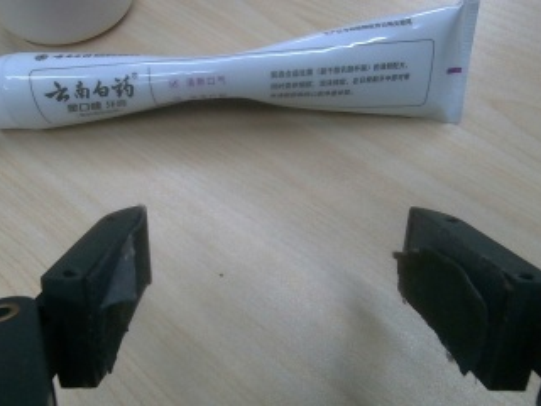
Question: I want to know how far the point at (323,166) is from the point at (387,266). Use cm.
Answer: approximately 4.5 centimetres

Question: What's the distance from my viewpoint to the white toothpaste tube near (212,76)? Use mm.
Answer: approximately 128 millimetres

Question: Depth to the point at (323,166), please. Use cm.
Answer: approximately 14.8 centimetres

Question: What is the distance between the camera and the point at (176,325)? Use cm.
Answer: approximately 11.6 centimetres

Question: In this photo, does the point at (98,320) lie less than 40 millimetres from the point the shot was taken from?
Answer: no

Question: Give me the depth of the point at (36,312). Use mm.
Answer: approximately 59 millimetres

